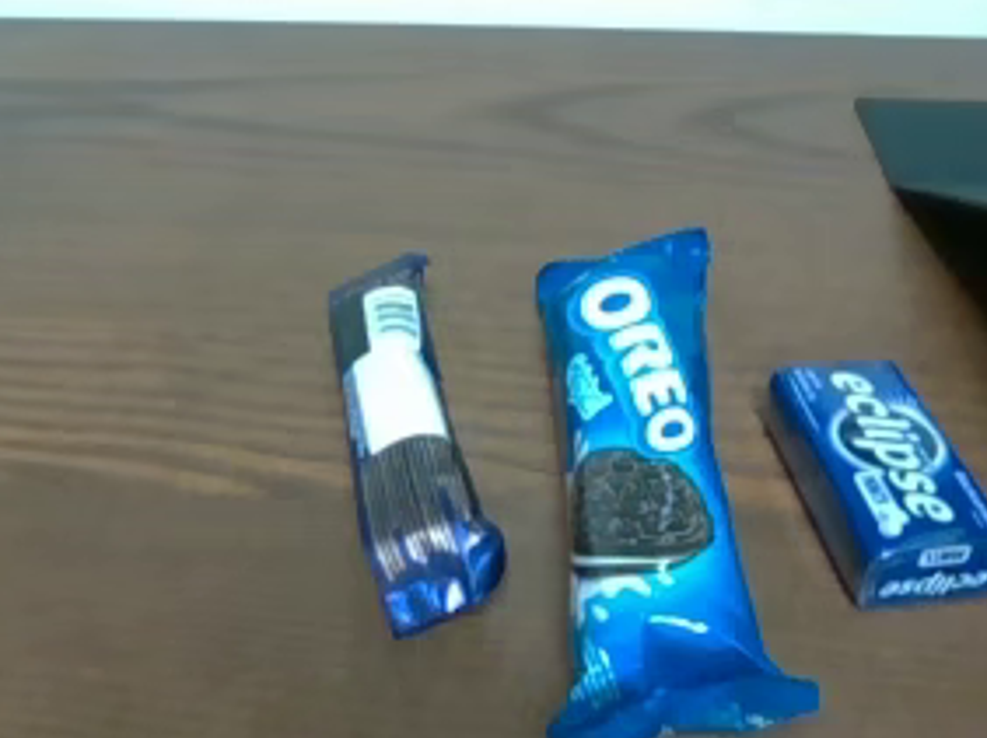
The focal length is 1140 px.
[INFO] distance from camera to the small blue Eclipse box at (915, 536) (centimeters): 28.6
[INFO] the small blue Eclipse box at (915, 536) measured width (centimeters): 4.2
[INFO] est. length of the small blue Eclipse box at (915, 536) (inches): 3.1
